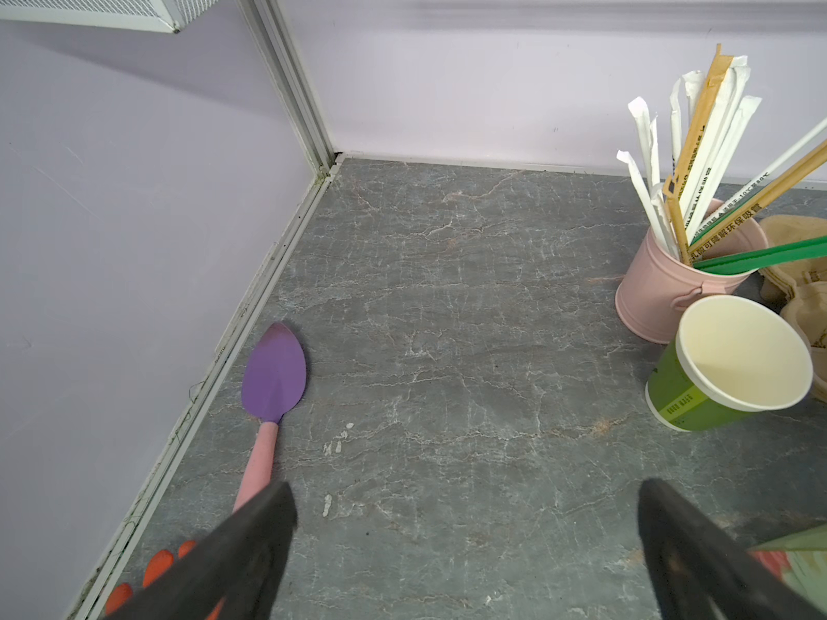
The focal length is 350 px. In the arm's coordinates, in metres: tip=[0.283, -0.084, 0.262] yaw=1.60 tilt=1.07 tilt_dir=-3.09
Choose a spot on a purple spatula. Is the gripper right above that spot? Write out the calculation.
Purple spatula: pixel (274, 382)
Where the gripper would land: (468, 546)
Offset right in the picture ~ -0.212 m
Offset up in the picture ~ 0.147 m
Picture right, in the arm's axes = (cos(yaw), sin(yaw)) = (cos(1.60), sin(1.60)) = (-0.029, 1.000)
Picture up, in the arm's axes = (-sin(yaw), cos(yaw)) = (-1.000, -0.029)
Move = offset right * picture right + offset up * picture up = -0.212 * (-0.029, 1.000) + 0.147 * (-1.000, -0.029) = (-0.141, -0.216) m
Target = tip + move = (0.283, -0.084) + (-0.141, -0.216) = (0.142, -0.300) m
Length of the move = sqrt((-0.141)**2 + (-0.216)**2) = 0.258 m
Lined up (within 0.02 m)? 0.258 >= 0.02, so no
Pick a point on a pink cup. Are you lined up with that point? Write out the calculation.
Pink cup: pixel (660, 287)
Where the gripper would land: (468, 546)
Offset right in the picture ~ 0.189 m
Offset up in the picture ~ 0.188 m
Picture right, in the arm's axes = (cos(yaw), sin(yaw)) = (cos(1.60), sin(1.60)) = (-0.029, 1.000)
Picture up, in the arm's axes = (-sin(yaw), cos(yaw)) = (-1.000, -0.029)
Move = offset right * picture right + offset up * picture up = 0.189 * (-0.029, 1.000) + 0.188 * (-1.000, -0.029) = (-0.193, 0.184) m
Target = tip + move = (0.283, -0.084) + (-0.193, 0.184) = (0.090, 0.100) m
Length of the move = sqrt((-0.193)**2 + 0.184**2) = 0.267 m
Lined up (within 0.02 m)? 0.267 >= 0.02, so no
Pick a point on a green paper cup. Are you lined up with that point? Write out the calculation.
Green paper cup: pixel (736, 369)
Where the gripper would land: (468, 546)
Offset right in the picture ~ 0.244 m
Offset up in the picture ~ 0.119 m
Picture right, in the arm's axes = (cos(yaw), sin(yaw)) = (cos(1.60), sin(1.60)) = (-0.029, 1.000)
Picture up, in the arm's axes = (-sin(yaw), cos(yaw)) = (-1.000, -0.029)
Move = offset right * picture right + offset up * picture up = 0.244 * (-0.029, 1.000) + 0.119 * (-1.000, -0.029) = (-0.126, 0.241) m
Target = tip + move = (0.283, -0.084) + (-0.126, 0.241) = (0.157, 0.157) m
Length of the move = sqrt((-0.126)**2 + 0.241**2) = 0.272 m
Lined up (within 0.02 m)? 0.272 >= 0.02, so no
